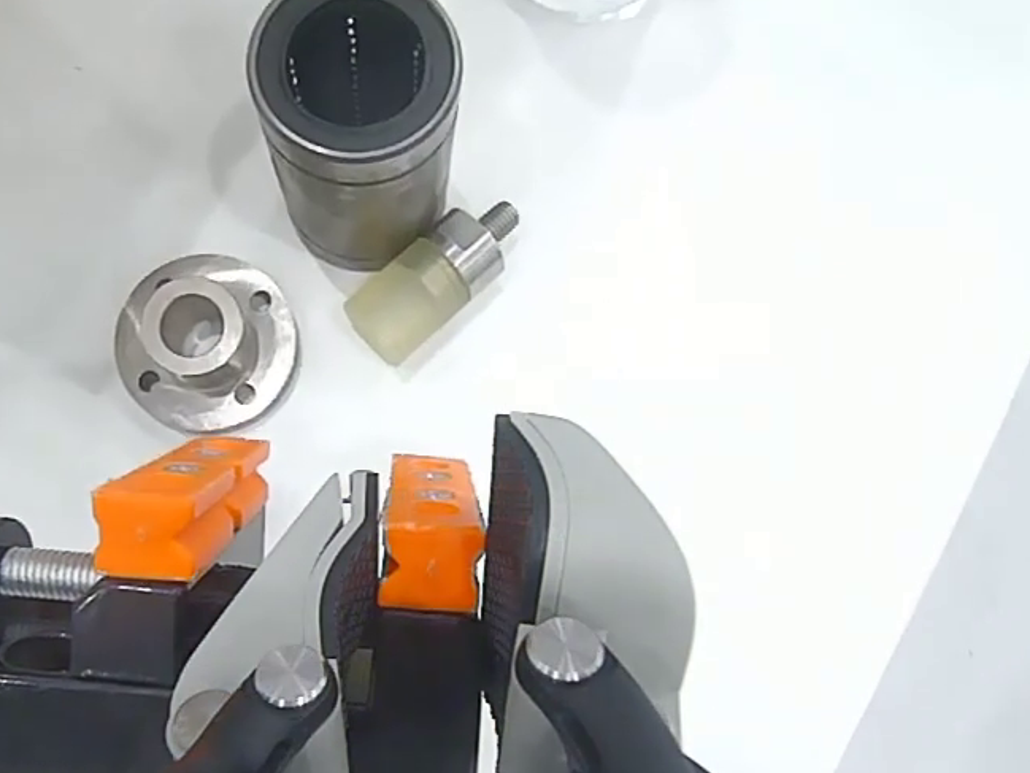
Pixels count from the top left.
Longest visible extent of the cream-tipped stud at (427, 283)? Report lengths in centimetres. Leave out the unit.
6.3
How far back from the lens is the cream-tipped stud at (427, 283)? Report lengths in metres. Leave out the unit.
0.231
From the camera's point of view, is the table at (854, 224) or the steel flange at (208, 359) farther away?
table
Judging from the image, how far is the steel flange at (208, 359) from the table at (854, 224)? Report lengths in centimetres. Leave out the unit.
22.1
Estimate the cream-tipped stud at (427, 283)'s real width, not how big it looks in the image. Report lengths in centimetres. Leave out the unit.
2.5
